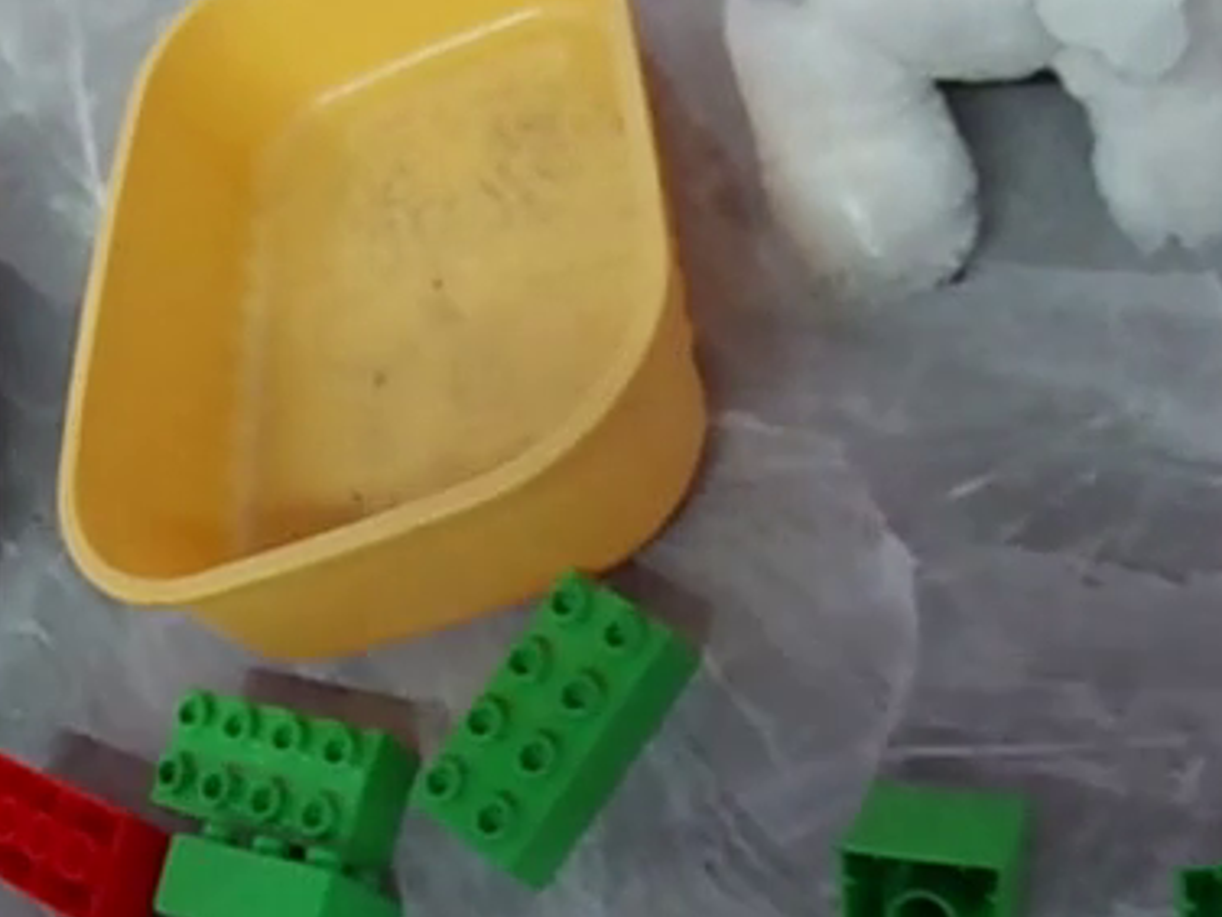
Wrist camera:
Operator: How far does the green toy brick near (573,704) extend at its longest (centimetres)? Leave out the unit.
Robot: 6.1
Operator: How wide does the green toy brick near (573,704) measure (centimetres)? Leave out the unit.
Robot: 3.6
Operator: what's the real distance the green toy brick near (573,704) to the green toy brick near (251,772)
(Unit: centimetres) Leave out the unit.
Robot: 8.4
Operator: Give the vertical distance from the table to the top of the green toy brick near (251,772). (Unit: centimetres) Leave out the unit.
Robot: 2.4
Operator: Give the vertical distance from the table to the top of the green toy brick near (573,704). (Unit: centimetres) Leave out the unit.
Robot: 2.2
